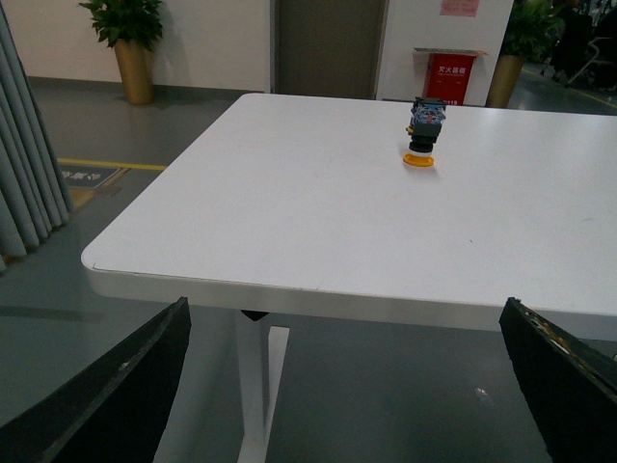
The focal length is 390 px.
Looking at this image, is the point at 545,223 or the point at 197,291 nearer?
the point at 197,291

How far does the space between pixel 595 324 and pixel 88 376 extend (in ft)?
1.073

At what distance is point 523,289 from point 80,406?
0.307 meters

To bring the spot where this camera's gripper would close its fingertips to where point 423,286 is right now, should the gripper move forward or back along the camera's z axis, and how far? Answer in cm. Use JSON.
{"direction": "forward", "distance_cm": 18.8}

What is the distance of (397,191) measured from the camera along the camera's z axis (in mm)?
437

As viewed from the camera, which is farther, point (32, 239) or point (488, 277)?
point (32, 239)

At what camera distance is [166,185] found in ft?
1.397

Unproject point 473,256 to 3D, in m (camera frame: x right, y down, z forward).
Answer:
(0.142, 0.016, 0.329)

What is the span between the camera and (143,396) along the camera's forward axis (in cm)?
7.7

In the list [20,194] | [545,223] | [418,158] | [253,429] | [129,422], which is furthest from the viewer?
[20,194]

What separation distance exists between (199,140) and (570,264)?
0.485m

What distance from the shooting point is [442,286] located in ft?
0.954

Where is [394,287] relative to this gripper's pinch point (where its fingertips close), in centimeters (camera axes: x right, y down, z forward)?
(5.5, 1.6, 18.5)

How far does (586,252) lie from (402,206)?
0.170 m

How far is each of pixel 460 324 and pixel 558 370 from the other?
216 mm

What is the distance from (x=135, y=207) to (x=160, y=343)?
33.1 centimetres

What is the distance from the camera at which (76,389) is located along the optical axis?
69 millimetres

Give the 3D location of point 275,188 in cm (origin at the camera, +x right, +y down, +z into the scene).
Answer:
(-3.7, -5.4, 43.0)

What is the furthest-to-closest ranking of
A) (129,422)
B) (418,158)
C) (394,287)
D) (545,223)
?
1. (418,158)
2. (545,223)
3. (394,287)
4. (129,422)

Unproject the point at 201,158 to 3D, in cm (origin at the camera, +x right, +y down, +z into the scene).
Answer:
(-13.9, -10.3, 50.3)

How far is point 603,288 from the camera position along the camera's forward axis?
30.0 cm

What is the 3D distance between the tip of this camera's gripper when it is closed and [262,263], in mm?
209

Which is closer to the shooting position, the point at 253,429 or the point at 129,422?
the point at 129,422

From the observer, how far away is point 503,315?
0.100m

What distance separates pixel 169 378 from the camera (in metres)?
0.089

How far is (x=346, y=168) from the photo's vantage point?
49.0 cm

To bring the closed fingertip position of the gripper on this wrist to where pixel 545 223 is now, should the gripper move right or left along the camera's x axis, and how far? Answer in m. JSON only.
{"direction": "right", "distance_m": 0.232}
